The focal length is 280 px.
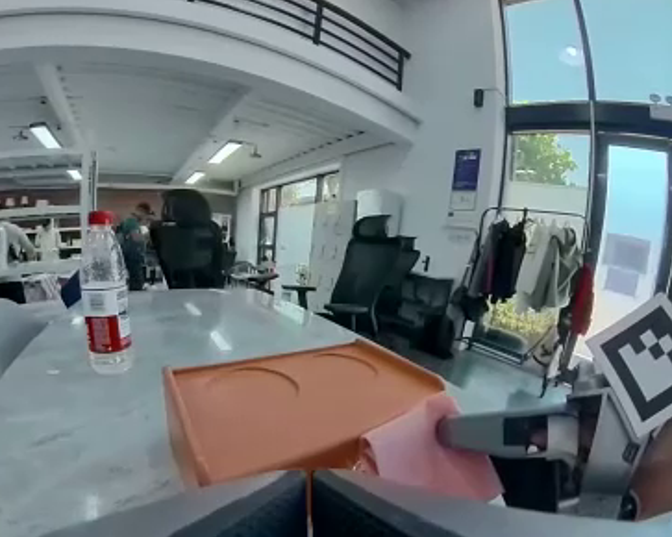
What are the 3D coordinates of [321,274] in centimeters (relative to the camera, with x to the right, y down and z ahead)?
(-21.5, 9.0, 415.0)

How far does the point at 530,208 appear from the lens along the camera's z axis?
2.779m

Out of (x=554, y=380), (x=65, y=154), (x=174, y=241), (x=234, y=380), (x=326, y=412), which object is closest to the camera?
(x=326, y=412)

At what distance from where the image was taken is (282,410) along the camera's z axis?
19.3 cm

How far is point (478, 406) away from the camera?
0.378m

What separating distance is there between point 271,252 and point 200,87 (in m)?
3.533

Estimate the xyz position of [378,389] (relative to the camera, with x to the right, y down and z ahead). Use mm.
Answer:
(43, 115, 251)

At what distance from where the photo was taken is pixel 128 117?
3.071 metres

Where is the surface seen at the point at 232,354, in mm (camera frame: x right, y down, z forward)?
(-178, 144, 441)

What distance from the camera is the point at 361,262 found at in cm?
180.9

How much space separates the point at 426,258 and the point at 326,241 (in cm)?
145.5

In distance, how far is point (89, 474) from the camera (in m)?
0.139

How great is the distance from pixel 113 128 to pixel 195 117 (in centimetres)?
128.8

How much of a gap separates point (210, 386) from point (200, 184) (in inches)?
244.24

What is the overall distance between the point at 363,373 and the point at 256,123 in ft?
13.907

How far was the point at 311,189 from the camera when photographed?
5263 millimetres

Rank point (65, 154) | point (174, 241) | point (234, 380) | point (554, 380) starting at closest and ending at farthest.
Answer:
point (234, 380), point (174, 241), point (65, 154), point (554, 380)

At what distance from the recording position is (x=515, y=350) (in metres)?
2.796

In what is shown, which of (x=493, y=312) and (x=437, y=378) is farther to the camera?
(x=493, y=312)

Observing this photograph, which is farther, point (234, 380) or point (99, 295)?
point (99, 295)

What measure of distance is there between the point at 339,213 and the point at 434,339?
6.922ft

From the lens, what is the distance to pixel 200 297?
86.0 cm

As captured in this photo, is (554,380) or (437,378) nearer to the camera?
(437,378)
